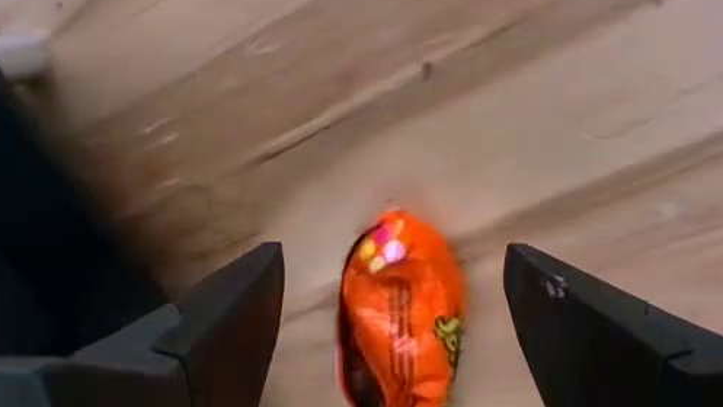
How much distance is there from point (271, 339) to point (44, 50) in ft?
0.32

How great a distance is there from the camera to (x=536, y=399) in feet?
0.47

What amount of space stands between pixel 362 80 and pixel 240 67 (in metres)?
0.03

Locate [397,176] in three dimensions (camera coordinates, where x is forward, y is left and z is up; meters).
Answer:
(0.121, -0.009, 0.007)

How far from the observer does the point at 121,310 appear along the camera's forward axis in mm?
128

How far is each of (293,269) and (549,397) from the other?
76 mm

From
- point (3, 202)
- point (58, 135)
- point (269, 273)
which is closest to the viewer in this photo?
point (269, 273)

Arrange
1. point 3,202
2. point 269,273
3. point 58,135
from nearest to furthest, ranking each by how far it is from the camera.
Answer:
point 269,273
point 3,202
point 58,135

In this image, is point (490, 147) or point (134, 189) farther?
point (134, 189)

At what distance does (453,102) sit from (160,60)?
0.07m

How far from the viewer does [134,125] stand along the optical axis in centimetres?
12.7

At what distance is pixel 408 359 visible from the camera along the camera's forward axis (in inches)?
4.63

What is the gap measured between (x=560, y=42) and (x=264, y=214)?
3.39 inches

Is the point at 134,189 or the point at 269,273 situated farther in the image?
the point at 134,189

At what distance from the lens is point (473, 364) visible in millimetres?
143

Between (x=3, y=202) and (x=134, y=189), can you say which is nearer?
(x=3, y=202)

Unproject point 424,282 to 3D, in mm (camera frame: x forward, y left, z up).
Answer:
(116, -15, -19)

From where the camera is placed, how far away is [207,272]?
0.473ft

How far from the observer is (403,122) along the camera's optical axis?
0.378ft

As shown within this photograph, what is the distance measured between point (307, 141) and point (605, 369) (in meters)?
0.08

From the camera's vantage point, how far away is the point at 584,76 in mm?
104

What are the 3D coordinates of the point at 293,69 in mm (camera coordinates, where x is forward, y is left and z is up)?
(114, 17, 33)

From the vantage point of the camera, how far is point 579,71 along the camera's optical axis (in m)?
0.10
